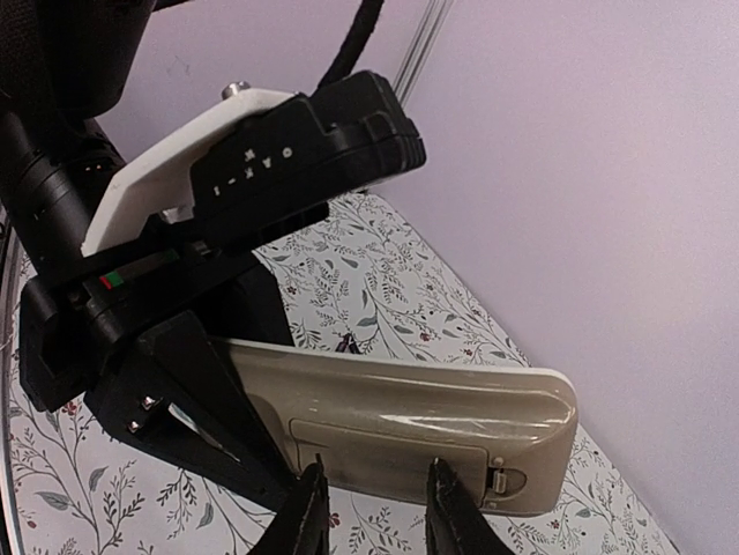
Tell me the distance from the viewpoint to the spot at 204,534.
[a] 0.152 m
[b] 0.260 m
[b] 0.260 m

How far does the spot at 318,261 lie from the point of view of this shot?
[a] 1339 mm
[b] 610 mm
[b] 610 mm

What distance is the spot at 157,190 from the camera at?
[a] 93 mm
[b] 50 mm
[a] 93 mm

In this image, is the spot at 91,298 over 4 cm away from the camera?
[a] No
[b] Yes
[b] Yes

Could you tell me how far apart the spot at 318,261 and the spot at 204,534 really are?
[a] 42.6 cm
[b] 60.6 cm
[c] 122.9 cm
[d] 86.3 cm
[a] 42.6 cm

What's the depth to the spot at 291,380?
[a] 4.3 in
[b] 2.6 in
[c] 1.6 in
[a] 4.3 in

